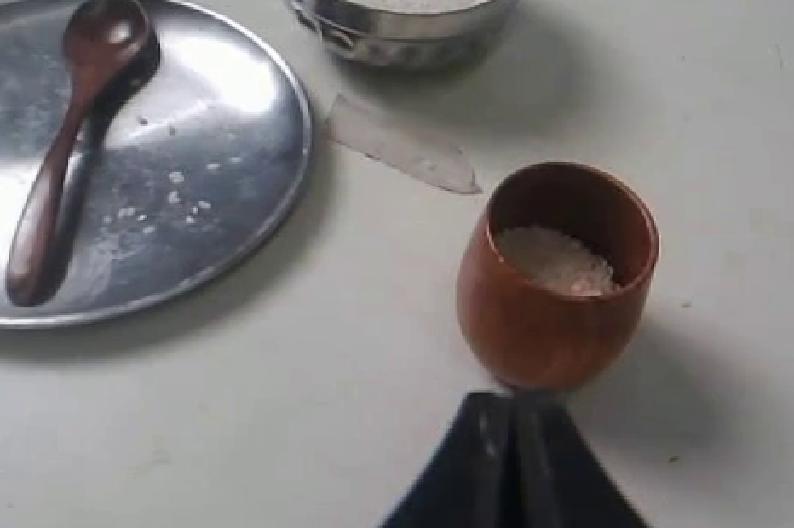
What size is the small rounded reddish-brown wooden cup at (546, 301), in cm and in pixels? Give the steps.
True size ≈ 9.0 cm
Edge pixels: (520, 386), (589, 167)
Size in pixels = √((589 - 520)² + (386 - 167)²) = 230 px
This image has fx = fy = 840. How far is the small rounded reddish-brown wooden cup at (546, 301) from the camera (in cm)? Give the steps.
Depth = focal length · true size / size in pixels = 840 · 9.0 / 230 = 32.9 cm
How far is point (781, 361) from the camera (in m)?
0.38
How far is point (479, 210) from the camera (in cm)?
40.5
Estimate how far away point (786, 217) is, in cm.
43.7
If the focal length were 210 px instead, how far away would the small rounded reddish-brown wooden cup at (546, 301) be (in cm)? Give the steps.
Depth = focal length · true size / size in pixels = 210 · 9.0 / 230 = 8.2 cm
